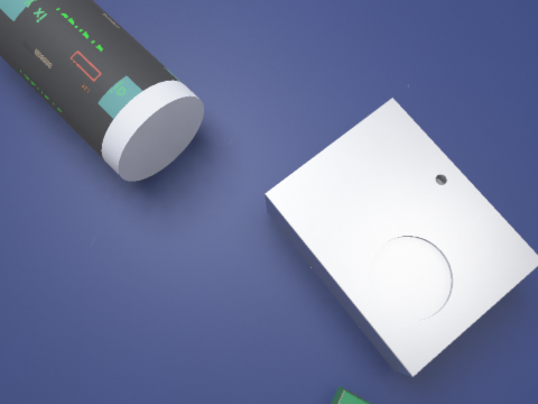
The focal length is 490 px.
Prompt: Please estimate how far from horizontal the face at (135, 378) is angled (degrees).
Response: around 0 degrees

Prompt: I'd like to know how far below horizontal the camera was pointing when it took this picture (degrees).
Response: around 75 degrees

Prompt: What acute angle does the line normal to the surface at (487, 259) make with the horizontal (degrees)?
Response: around 90 degrees

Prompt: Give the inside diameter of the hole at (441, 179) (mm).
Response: around 7 millimetres

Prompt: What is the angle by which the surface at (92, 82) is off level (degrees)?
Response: around 13 degrees

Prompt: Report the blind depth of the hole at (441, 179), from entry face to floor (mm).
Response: around 8 millimetres

